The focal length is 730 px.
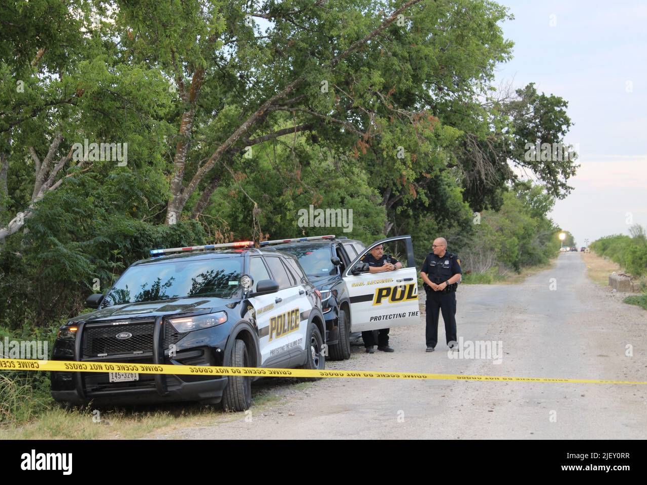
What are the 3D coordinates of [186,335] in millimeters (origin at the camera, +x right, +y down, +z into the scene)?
(-1379, 937, 7374)

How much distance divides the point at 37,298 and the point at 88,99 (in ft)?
14.8

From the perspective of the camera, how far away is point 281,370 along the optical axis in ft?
26.8

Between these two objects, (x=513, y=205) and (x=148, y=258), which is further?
(x=513, y=205)

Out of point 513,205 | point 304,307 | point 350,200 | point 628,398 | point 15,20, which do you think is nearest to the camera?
point 628,398

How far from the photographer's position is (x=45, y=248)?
1095 cm

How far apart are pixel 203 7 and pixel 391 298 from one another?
931cm

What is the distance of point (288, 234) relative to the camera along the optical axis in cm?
2408

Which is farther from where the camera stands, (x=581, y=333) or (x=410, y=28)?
(x=410, y=28)

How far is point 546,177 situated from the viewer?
120 ft

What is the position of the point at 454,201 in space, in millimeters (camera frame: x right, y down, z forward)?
(6696, -2089, 37453)

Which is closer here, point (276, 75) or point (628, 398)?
point (628, 398)

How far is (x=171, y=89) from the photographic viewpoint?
1956cm

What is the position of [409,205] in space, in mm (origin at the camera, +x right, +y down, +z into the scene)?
(4262, -1853, 36396)

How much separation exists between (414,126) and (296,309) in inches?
446

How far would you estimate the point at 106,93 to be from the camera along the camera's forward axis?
1422 cm

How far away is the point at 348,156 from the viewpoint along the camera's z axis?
23.3m

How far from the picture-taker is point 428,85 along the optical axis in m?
24.0

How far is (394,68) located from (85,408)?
14819 mm

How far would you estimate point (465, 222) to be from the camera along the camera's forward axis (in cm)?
3976

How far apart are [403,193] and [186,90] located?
11.3m

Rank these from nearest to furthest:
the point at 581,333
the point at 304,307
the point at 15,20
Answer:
the point at 304,307 < the point at 15,20 < the point at 581,333

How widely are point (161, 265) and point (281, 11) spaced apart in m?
14.1
